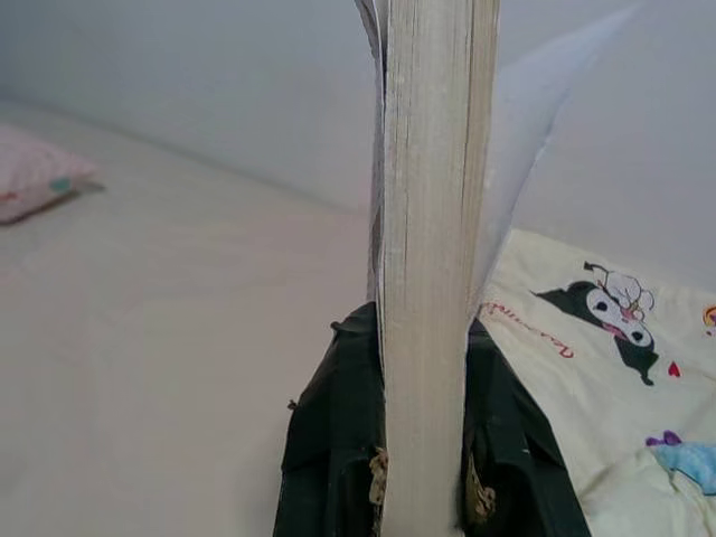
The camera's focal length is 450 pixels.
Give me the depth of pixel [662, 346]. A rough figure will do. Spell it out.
sixty-nine centimetres
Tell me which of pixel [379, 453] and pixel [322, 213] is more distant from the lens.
pixel [322, 213]
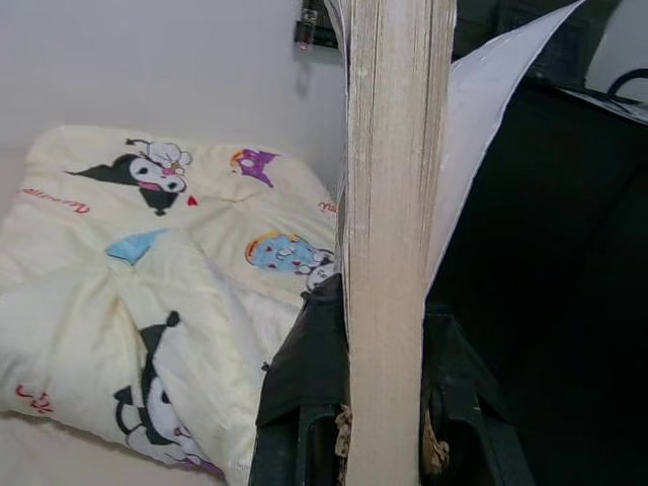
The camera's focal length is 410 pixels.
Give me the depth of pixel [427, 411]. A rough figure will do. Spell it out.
seven centimetres
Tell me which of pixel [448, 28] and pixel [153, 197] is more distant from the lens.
pixel [153, 197]
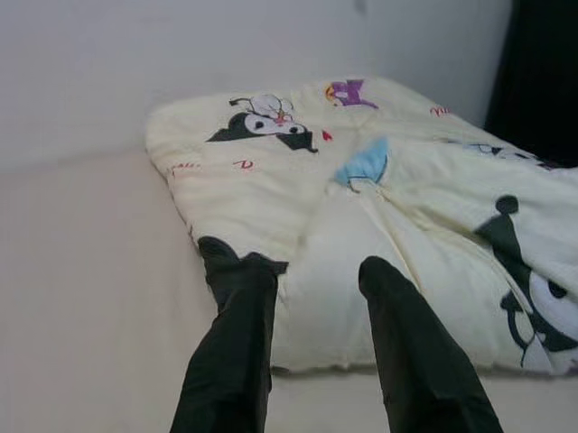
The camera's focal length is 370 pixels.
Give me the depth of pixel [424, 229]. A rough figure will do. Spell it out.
thirty-three centimetres
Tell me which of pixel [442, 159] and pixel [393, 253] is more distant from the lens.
pixel [442, 159]
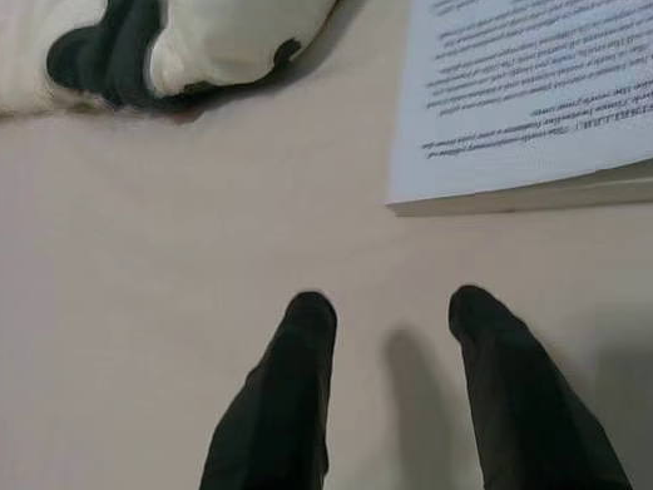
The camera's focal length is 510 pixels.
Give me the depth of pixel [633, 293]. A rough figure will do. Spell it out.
thirteen centimetres
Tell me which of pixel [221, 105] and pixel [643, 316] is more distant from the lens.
pixel [221, 105]
